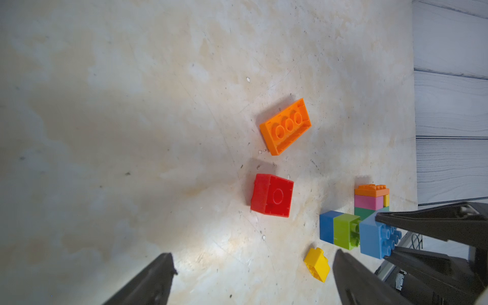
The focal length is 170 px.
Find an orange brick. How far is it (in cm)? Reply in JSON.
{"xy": [288, 124], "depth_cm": 17.8}
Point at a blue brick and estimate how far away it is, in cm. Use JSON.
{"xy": [380, 236], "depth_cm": 17.2}
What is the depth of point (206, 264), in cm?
13.3
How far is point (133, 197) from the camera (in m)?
0.11
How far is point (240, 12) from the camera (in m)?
0.15
